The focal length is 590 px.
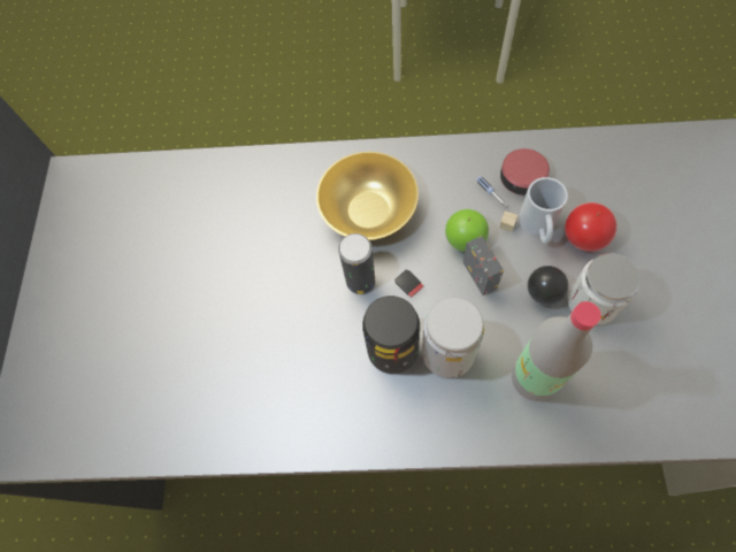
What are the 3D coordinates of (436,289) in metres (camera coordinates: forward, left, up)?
(1.028, -0.119, -0.023)

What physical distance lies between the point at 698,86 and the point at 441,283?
1685 mm

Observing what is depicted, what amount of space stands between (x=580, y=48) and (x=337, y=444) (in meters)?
1.922

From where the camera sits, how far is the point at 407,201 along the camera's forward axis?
1069 mm

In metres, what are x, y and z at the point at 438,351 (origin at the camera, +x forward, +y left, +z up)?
(0.847, -0.101, -0.108)

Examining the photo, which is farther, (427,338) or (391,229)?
(391,229)

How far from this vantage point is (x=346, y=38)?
232.9cm

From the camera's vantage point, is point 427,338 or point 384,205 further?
point 384,205

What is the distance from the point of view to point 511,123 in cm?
212.0

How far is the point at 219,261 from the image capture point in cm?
107.4

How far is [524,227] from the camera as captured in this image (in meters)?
1.056

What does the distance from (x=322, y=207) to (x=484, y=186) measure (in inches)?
11.87

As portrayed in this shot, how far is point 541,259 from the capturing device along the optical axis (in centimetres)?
103.9

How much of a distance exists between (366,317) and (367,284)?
14.6cm

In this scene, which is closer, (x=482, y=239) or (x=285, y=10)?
(x=482, y=239)

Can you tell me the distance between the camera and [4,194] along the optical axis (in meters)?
1.041

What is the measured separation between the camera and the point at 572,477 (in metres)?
1.632

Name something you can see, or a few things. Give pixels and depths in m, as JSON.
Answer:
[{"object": "jar", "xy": [391, 334], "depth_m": 0.846}, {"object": "box", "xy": [482, 266], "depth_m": 0.953}, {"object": "bowl", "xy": [367, 194], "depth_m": 1.108}, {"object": "can", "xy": [522, 169], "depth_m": 1.074}]
